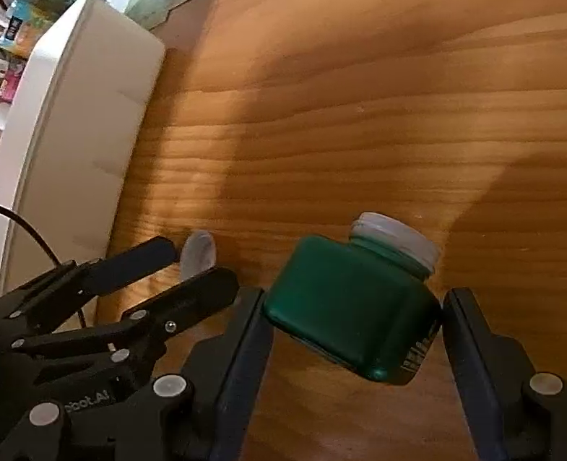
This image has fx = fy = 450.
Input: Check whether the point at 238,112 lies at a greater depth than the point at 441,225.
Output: Yes.
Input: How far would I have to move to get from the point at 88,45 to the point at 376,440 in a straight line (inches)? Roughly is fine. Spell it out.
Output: Twelve inches.
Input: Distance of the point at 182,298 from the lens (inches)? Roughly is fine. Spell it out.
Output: Seven inches.
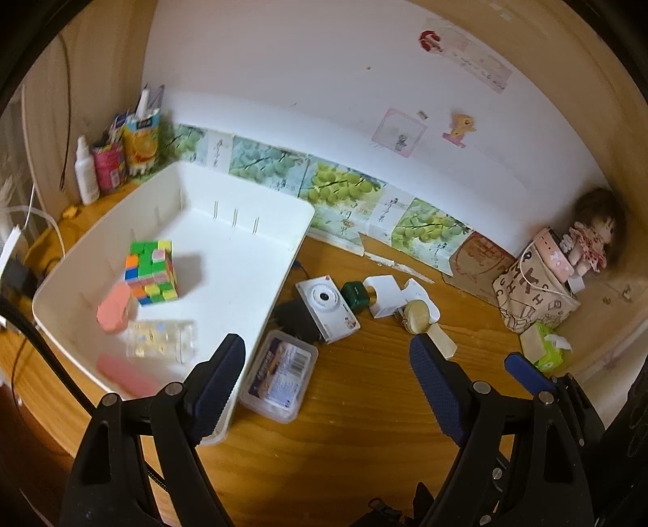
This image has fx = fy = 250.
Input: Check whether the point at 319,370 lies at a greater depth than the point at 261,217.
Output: No.
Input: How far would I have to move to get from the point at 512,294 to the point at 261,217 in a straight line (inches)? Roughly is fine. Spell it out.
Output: Twenty-two inches.
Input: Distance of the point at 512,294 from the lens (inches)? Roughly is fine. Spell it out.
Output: Eighteen inches.
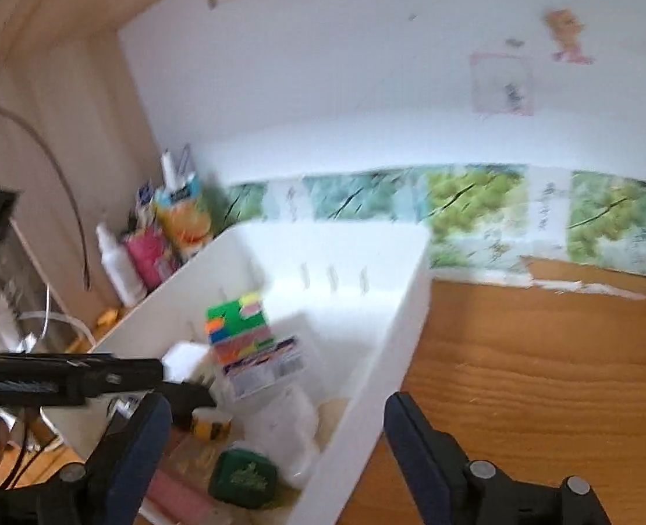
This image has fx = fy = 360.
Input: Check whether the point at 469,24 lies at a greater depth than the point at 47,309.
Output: No.
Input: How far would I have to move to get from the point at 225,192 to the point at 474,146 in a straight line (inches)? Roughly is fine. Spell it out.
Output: Fifteen inches.
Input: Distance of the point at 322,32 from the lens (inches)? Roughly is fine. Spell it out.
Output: Fifteen inches.
